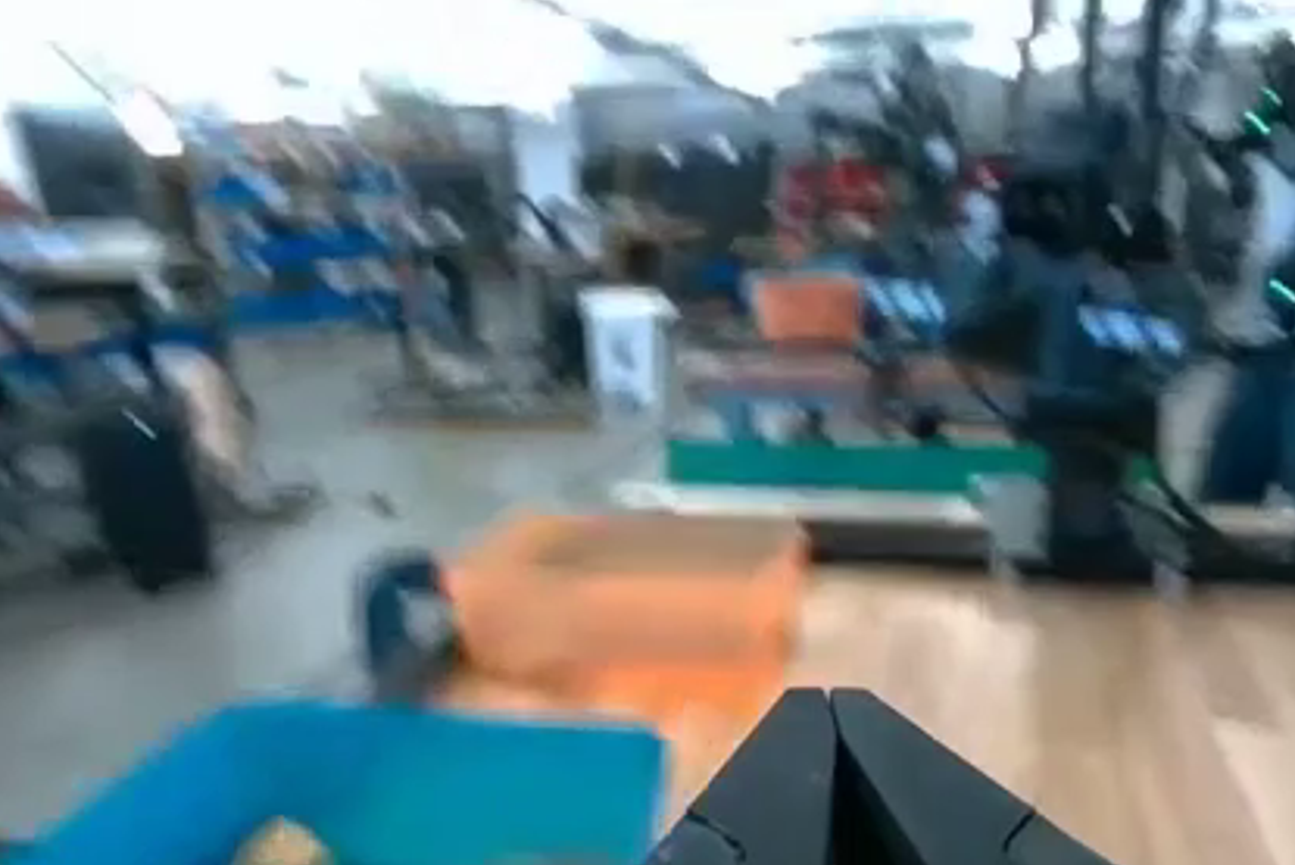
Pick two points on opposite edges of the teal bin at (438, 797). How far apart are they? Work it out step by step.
Physical size ~ 20.7 cm
Opposite edges: (14, 864), (664, 778)
Size in pixels = sqrt((664 - 14)**2 + (864 - 778)**2) = 656 px
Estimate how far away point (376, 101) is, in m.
4.728
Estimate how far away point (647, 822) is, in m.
0.362
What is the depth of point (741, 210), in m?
4.732
